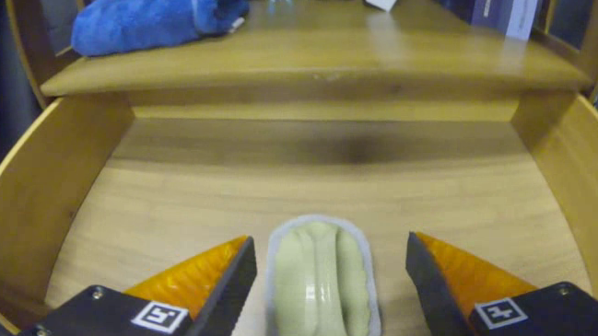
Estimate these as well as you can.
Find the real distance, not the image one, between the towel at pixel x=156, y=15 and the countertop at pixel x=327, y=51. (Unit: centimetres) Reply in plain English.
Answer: Going straight from the towel at pixel x=156, y=15 to the countertop at pixel x=327, y=51 covers 15.6 cm.
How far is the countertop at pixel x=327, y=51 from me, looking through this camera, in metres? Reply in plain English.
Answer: In camera coordinates, the countertop at pixel x=327, y=51 has a depth of 0.215 m.
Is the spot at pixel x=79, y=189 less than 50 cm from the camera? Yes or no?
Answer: yes
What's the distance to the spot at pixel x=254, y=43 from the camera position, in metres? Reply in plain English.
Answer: The depth of the spot at pixel x=254, y=43 is 0.233 m.
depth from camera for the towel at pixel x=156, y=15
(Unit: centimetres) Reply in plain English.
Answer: From the viewpoint of this photo, the towel at pixel x=156, y=15 is 20.8 cm away.
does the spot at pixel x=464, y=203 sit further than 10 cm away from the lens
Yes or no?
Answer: yes
